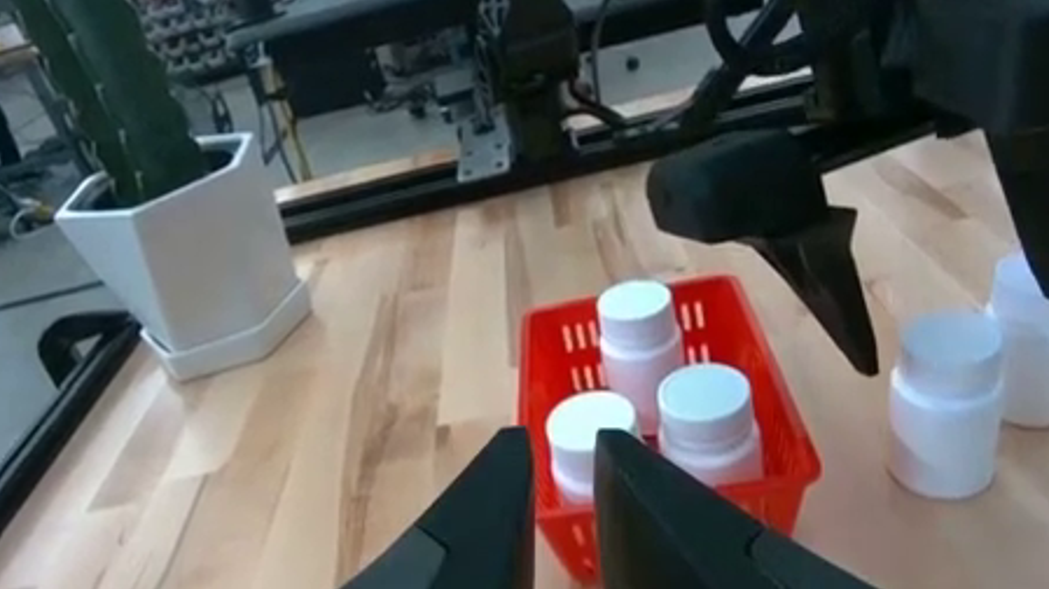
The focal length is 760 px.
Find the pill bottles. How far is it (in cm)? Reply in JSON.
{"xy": [949, 400], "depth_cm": 29.1}
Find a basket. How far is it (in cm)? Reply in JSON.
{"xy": [774, 407], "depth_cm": 30.9}
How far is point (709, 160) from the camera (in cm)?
24.2
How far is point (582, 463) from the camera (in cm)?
28.3
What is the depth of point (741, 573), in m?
0.065
